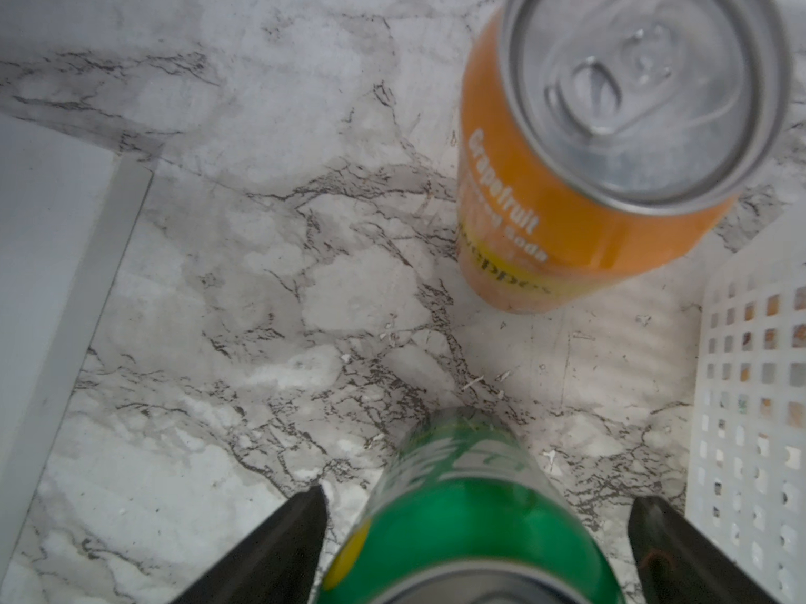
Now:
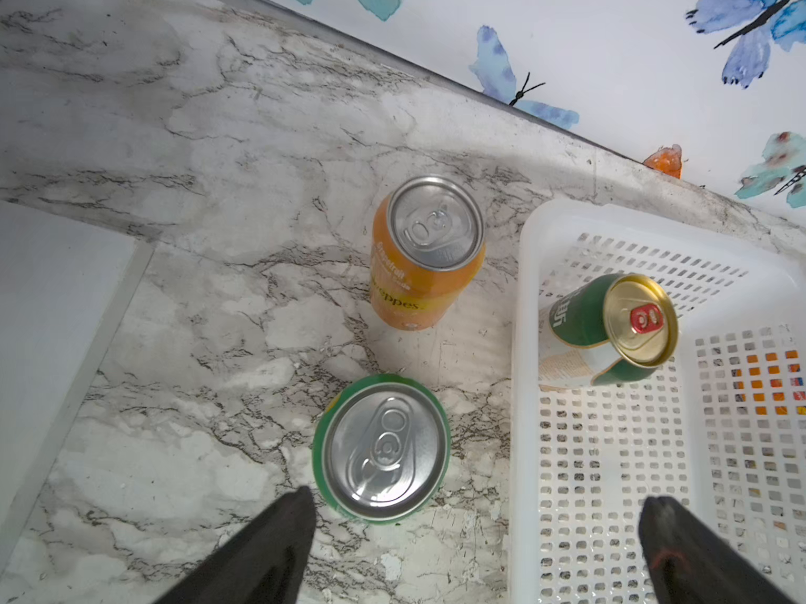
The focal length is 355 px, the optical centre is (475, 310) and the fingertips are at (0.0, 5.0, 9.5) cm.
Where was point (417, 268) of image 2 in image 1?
[573, 201]
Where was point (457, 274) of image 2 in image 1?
[674, 230]
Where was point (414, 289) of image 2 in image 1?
[554, 260]
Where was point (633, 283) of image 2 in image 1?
out of view
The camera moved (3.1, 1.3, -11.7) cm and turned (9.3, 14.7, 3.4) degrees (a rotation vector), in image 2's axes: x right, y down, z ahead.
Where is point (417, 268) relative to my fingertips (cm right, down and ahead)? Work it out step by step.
Same point in image 1: (573, 201)
Lens distortion: small
Without the rotation = (573, 201) rotated by (-9.3, -14.7, -3.4) degrees = (473, 262)
Shift in x = 473 - 417 = 56 px
Pixels from centre = 473 - 475 = -2 px
Depth = (focal length * move right - pixels from centre * move ahead) / shift = (355 * 3.1 - (-2) * (-11.7)) / 56 = (1100.5 - 23.4) / 56 = 1077.1 / 56 = 19.2 cm
Right of the camera ≈ -3.2 cm
Down from the camera ≈ -2.1 cm
Offset = (right, down, depth) - fingertips = (-3.2, -2.1, 19.2) - (0.0, 5.0, 9.5) = (-3.2, -7.1, 9.7) cm
Would the fingertips close on that exact spot? no
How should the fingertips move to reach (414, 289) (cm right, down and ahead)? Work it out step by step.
Same point in image 1: (554, 260)
Lens distortion: small
Without the rotation = (554, 260) rotated by (-9.3, -14.7, -3.4) degrees = (460, 317)
Shift in x = 460 - 414 = 46 px
Pixels from centre = 460 - 475 = -15 px
Depth = (focal length * move right - pixels from centre * move ahead) / shift = (355 * 3.1 - (-15) * (-11.7)) / 46 = (1100.5 - 175.5) / 46 = 925 / 46 = 20.1 cm
Right of the camera = (x - centre x) * depth / focal length = (414 - 475) * 20.1 / 355 = -3.5 cm
Down from the camera = (y - centre y) * depth / focal length = (289 - 310) * 20.1 / 355 = -1.2 cm
Offset = (right, down, depth) - fingertips = (-3.5, -1.2, 20.1) - (0.0, 5.0, 9.5) = (-3.5, -6.2, 10.6) cm
Would the fingertips close on that exact spot? no
